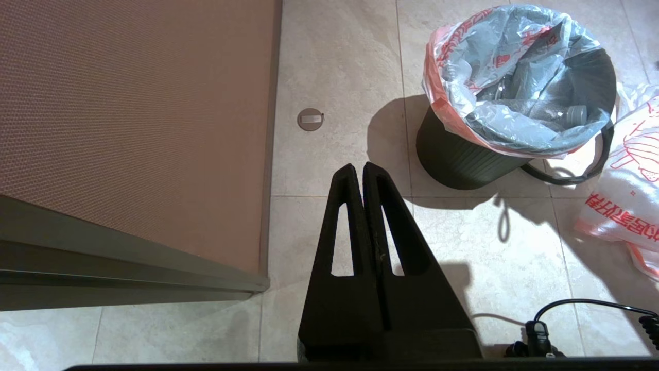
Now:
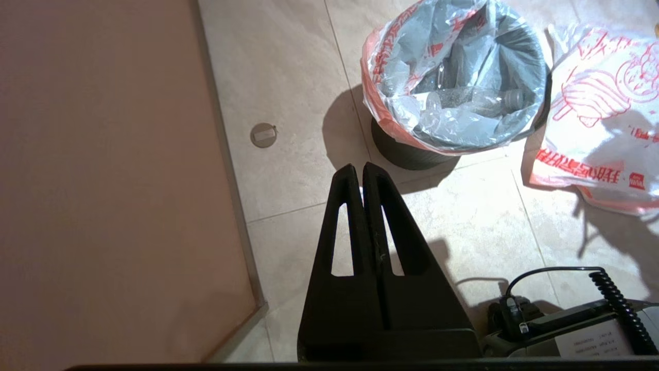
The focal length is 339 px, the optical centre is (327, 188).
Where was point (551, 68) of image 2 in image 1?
[614, 122]
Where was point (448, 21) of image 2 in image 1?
[519, 33]
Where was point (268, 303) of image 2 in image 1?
[270, 281]
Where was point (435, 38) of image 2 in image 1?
[503, 48]
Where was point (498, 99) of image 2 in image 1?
[559, 113]
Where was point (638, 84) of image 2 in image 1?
out of view
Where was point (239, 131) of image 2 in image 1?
[288, 110]
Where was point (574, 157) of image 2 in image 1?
[629, 210]
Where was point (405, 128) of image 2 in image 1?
[459, 113]
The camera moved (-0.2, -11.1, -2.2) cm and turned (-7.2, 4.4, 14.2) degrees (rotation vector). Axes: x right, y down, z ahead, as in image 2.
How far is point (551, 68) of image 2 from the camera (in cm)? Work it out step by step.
Match in image 1: (614, 122)
Lens distortion: small
Corrected for the turn = (614, 122) rotated by (7.2, -4.4, -14.2) degrees = (554, 17)
Shift in y = 17 - 68 = -51 px
Pixels from centre = 17 - 188 = -171 px
Depth = (focal length · move down - pixels from centre · move ahead) / shift = (339 · (-11.1) - (-171) · (-2.2)) / (-51) = (-3762.9 - 376.2) / (-51) = -4139.1 / (-51) = 81.2 cm
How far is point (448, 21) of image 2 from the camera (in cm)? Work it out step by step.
Match in image 1: (519, 33)
Lens distortion: small
Corrected for the turn = (519, 33) rotated by (7.2, -4.4, -14.2) degrees = (449, -57)
Shift in y = -57 - 21 = -78 px
Pixels from centre = -57 - 188 = -245 px
Depth = (focal length · move down - pixels from centre · move ahead) / shift = (339 · (-11.1) - (-245) · (-2.2)) / (-78) = (-3762.9 - 539) / (-78) = -4301.9 / (-78) = 55.2 cm
